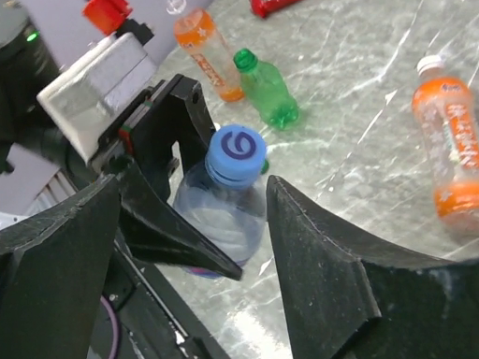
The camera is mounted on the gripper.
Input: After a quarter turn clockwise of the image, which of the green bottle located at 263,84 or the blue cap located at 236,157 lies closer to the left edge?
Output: the blue cap
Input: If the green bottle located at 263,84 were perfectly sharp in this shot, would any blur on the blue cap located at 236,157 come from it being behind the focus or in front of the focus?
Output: in front of the focus
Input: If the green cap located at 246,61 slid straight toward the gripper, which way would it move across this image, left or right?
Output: left
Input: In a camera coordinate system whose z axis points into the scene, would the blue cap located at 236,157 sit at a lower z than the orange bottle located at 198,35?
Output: yes
